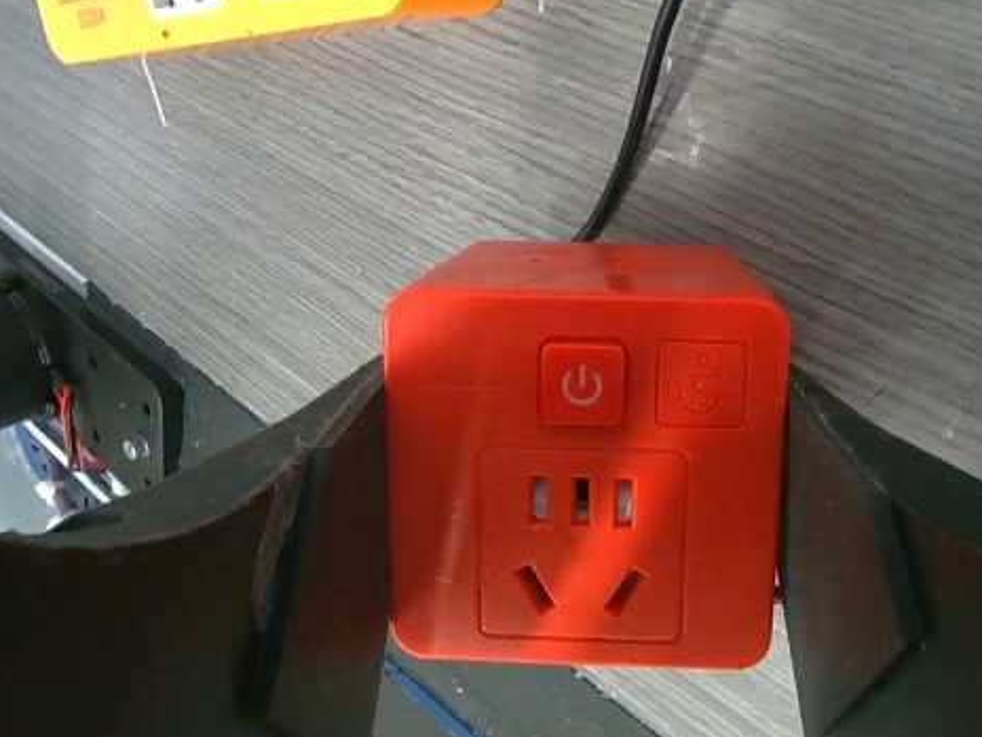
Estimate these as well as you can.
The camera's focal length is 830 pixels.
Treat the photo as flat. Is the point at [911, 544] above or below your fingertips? below
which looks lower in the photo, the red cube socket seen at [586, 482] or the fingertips the red cube socket seen at [586, 482]
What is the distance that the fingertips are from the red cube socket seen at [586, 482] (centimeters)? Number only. 3
